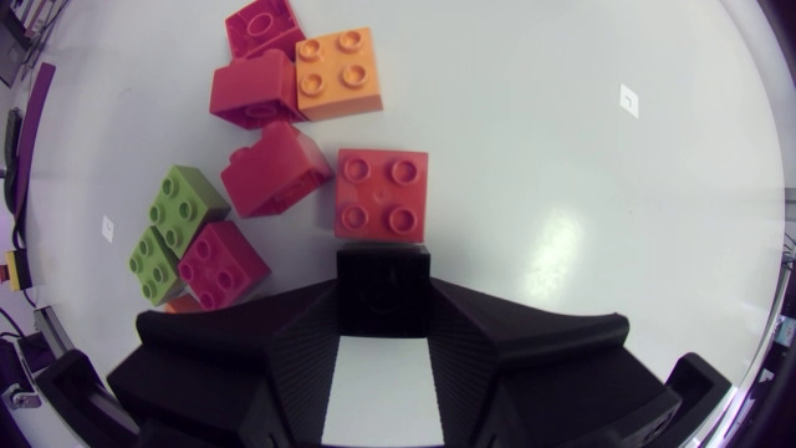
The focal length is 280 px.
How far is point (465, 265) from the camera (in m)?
0.114
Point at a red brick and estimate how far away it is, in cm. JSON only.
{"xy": [382, 193], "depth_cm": 9.6}
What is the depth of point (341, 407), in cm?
12.0
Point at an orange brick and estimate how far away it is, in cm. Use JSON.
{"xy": [336, 72], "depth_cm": 9.6}
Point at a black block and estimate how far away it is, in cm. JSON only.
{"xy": [382, 289], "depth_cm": 9.1}
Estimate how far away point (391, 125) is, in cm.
11.5
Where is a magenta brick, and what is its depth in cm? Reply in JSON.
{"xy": [224, 264], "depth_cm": 10.1}
